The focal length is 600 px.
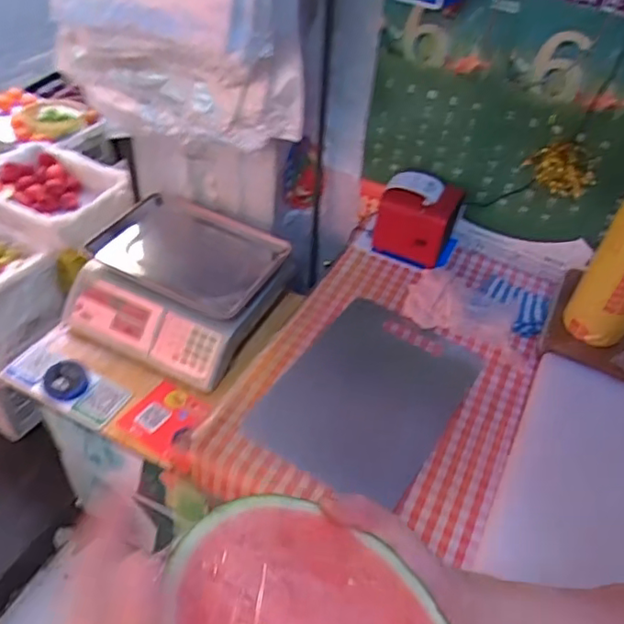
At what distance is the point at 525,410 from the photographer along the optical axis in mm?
880

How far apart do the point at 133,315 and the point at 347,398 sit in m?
0.42

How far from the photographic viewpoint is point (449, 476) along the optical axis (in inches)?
31.44

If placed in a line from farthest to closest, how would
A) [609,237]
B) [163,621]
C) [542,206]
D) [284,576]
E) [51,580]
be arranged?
[51,580], [542,206], [609,237], [284,576], [163,621]

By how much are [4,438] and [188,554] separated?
149.6cm

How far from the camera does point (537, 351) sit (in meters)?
0.98

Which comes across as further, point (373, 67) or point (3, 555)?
point (3, 555)

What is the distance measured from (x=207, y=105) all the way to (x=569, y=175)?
1.974 feet

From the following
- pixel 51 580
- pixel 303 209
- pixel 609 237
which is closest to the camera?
pixel 609 237

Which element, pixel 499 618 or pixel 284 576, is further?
pixel 499 618

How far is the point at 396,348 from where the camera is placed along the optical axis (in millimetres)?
1061

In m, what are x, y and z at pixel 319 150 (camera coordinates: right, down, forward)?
(0.015, -0.319, 1.190)

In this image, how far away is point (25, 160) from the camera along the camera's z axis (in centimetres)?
172.0

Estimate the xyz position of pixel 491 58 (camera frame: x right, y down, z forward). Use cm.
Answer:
(27.2, -38.4, 91.5)

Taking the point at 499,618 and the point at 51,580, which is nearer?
the point at 499,618

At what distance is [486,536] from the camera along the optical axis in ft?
2.43

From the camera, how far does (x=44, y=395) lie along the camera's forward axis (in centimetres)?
104.6

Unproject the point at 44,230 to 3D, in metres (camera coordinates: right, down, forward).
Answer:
(-0.671, -0.204, 1.515)

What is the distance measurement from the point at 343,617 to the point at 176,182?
3.944 feet

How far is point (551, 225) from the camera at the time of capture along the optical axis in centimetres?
104.0

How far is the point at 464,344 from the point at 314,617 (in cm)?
70.4

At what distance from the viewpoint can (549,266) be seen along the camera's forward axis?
1094mm

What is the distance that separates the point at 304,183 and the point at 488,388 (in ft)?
1.99
